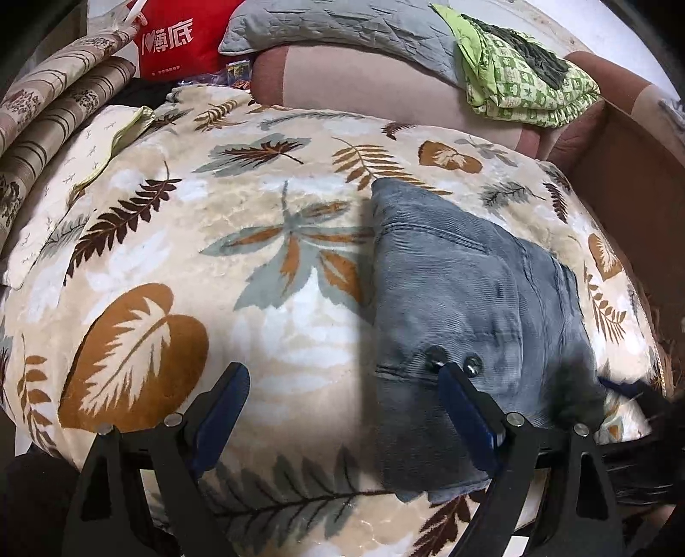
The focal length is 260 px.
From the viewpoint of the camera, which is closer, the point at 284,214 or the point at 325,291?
the point at 325,291

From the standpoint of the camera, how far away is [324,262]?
20.7 centimetres

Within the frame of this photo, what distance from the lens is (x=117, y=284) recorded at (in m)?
0.165

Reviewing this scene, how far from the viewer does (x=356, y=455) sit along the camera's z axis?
0.130m

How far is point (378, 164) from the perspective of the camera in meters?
0.320

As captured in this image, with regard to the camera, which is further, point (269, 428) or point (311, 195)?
point (311, 195)

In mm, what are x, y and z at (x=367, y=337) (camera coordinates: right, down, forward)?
(17, 29, 174)

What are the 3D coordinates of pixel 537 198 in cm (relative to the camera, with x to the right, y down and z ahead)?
(35.2, -17.1, 35.1)

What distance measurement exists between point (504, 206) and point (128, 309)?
0.448 meters

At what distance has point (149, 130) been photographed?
0.359 meters

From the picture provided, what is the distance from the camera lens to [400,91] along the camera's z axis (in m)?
0.456

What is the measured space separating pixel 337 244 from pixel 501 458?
0.642 ft

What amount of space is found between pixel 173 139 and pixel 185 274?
273 mm

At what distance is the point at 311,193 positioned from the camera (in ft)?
0.845

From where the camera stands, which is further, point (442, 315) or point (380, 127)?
point (380, 127)

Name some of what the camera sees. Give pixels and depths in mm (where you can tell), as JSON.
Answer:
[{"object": "pants", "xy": [463, 309], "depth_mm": 143}, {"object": "green cloth", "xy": [526, 81]}, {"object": "red bag", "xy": [180, 43]}, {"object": "bare blanket", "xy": [180, 239], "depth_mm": 202}, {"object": "gray pillow", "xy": [342, 25]}]

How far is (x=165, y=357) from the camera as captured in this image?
14.2cm

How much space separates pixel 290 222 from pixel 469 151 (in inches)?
16.55
